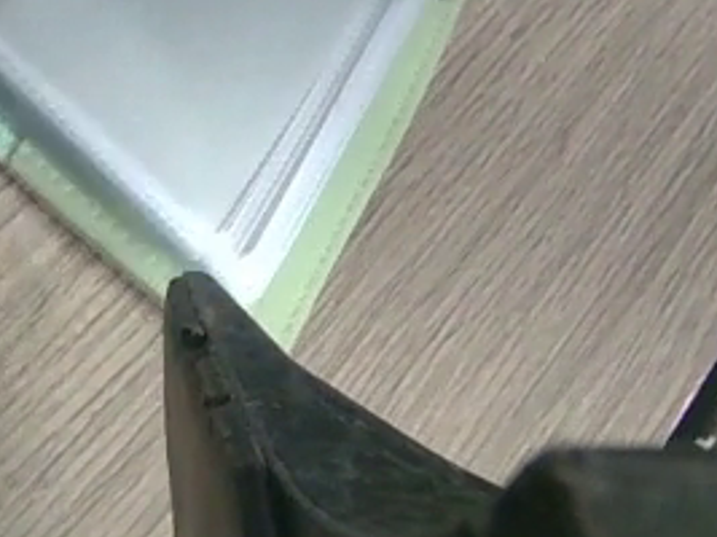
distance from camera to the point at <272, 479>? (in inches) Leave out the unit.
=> 3.2
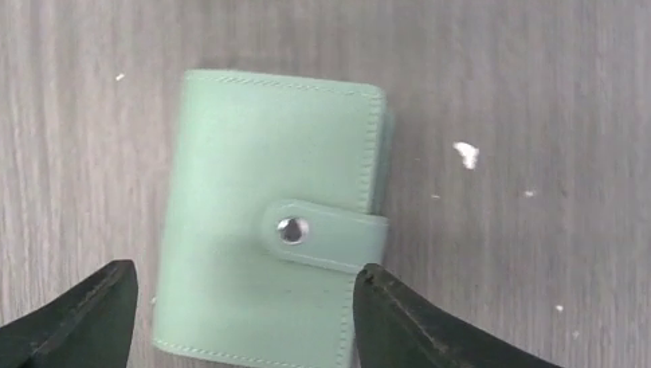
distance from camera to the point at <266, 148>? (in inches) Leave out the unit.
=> 8.2
